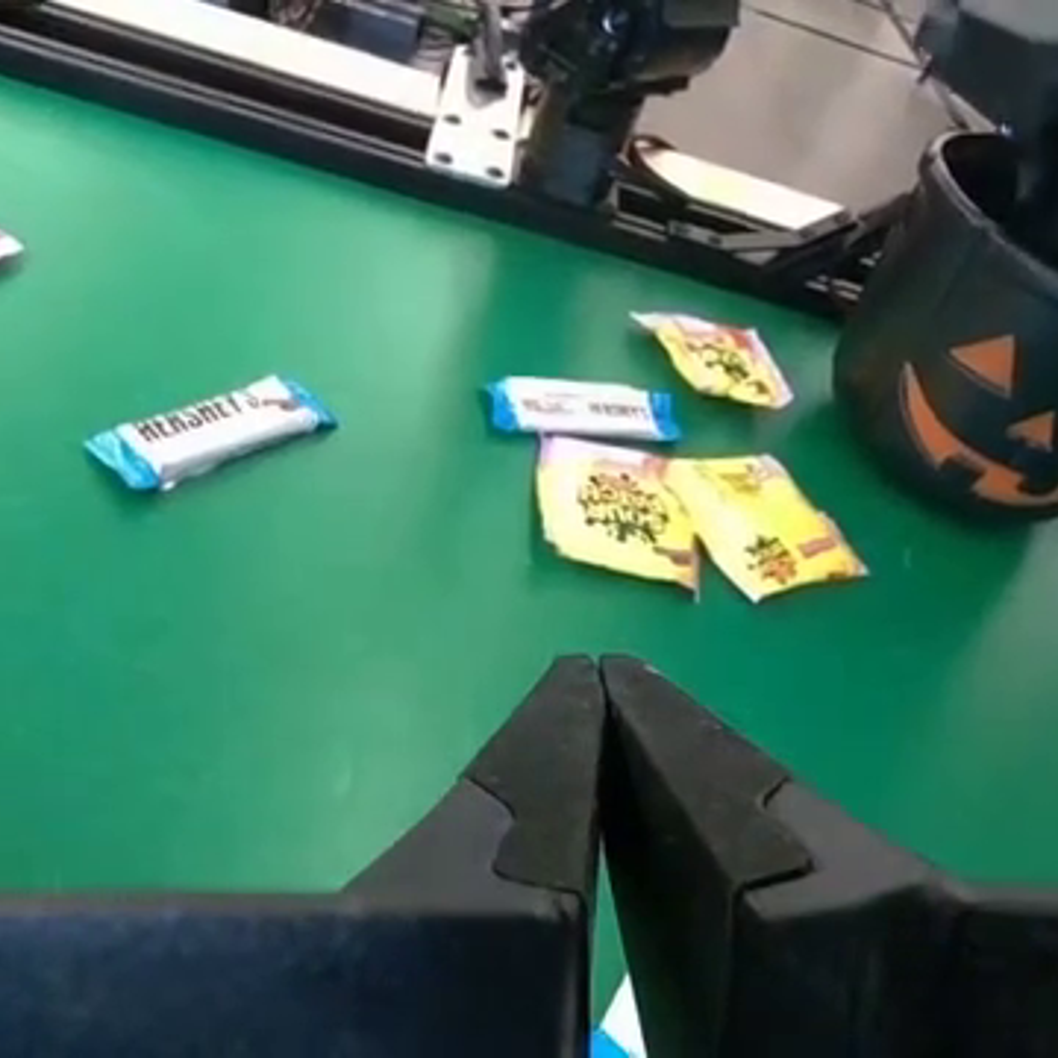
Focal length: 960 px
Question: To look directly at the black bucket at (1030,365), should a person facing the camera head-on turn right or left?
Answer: left

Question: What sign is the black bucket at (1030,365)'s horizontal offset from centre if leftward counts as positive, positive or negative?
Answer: negative

